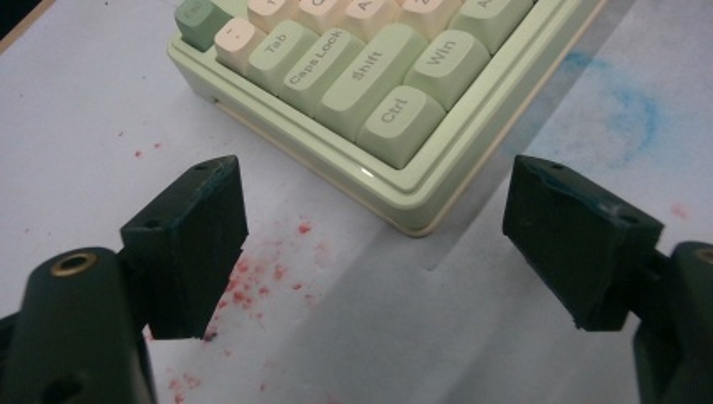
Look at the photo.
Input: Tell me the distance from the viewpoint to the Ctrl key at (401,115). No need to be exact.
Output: 104 mm or so.
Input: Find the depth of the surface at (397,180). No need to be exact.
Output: 104 mm.
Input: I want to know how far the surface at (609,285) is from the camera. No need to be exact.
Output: It's roughly 71 mm from the lens.
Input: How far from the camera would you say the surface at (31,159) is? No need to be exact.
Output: It's roughly 214 mm from the lens.
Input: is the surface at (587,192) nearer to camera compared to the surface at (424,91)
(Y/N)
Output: Y
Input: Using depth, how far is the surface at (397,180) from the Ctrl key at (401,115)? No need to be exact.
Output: Approximately 19 mm.
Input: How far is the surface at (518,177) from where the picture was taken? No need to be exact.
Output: The depth is 92 mm.
